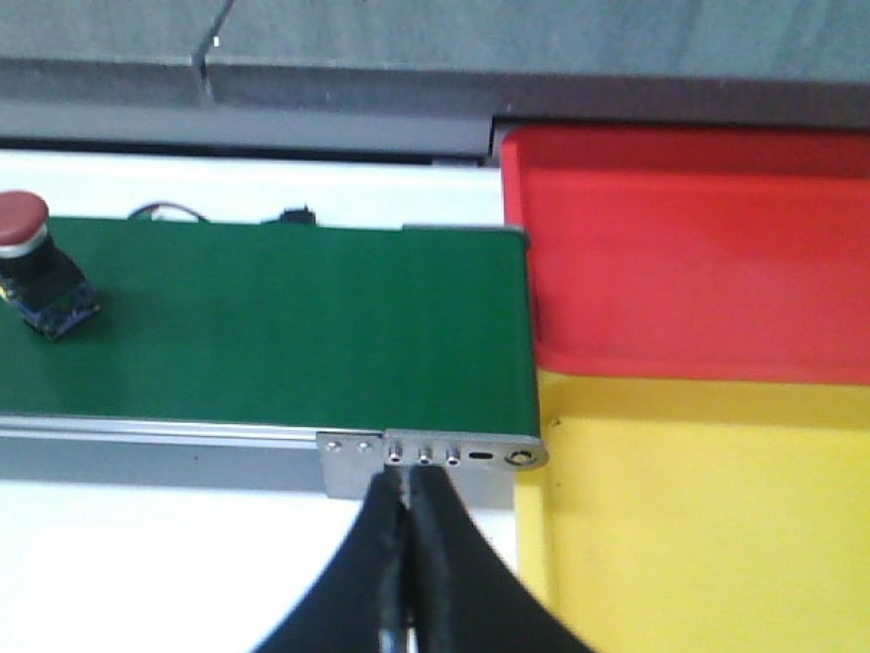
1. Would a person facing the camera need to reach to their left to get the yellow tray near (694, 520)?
yes
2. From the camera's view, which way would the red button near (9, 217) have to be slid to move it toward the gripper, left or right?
right
